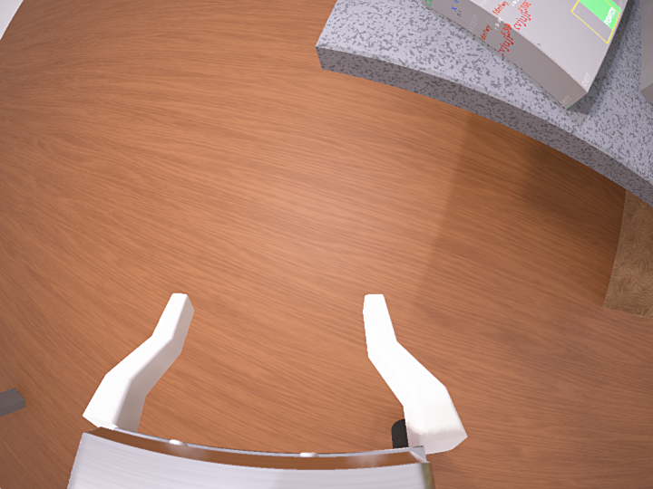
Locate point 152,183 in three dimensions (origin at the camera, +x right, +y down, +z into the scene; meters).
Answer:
(-0.688, -0.242, 1.114)

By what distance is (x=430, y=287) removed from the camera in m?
0.961

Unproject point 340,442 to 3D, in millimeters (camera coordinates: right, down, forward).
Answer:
(50, 710, 986)

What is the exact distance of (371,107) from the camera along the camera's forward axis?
1001mm

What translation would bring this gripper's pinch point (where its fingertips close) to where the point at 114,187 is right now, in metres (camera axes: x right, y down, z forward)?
(-0.891, -0.271, 1.013)

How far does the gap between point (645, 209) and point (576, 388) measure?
713 millimetres

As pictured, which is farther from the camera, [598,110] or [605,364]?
[605,364]

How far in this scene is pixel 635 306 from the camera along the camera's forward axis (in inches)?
26.78

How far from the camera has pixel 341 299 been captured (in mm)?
1000

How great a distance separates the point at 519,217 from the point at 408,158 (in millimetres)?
425

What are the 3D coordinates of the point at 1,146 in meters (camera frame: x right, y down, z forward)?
(-2.380, -0.720, 1.364)

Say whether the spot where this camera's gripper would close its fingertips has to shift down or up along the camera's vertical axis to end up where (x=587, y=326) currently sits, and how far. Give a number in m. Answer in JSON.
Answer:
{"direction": "down", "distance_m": 0.277}

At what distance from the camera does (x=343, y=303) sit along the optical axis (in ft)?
3.277

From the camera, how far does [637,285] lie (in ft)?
2.287

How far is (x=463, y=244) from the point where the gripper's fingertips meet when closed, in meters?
0.938

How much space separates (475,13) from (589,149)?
0.346 feet

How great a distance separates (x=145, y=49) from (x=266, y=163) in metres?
0.951

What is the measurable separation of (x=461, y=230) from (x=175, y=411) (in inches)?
50.75

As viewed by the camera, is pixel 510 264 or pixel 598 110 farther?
pixel 510 264

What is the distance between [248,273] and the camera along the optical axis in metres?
1.045

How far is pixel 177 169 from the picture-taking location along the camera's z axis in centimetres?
109.8

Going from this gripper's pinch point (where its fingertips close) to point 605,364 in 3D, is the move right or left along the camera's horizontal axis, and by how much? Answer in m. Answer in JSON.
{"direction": "right", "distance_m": 1.120}

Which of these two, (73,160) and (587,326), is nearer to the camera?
(587,326)

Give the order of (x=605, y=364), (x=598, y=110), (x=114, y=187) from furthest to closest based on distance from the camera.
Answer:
(x=114, y=187) → (x=605, y=364) → (x=598, y=110)

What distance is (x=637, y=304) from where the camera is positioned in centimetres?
67.4

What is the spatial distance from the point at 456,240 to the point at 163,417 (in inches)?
52.99

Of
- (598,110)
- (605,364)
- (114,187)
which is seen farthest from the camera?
(114,187)
